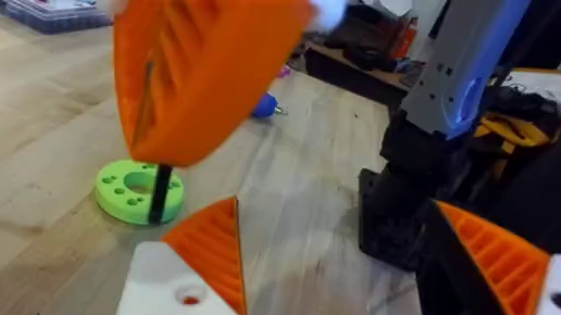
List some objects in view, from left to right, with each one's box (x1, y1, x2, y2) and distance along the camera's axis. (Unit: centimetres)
- green plastic ring: [95, 160, 184, 225], 38.3 cm
- blue screwdriver: [250, 93, 288, 118], 63.3 cm

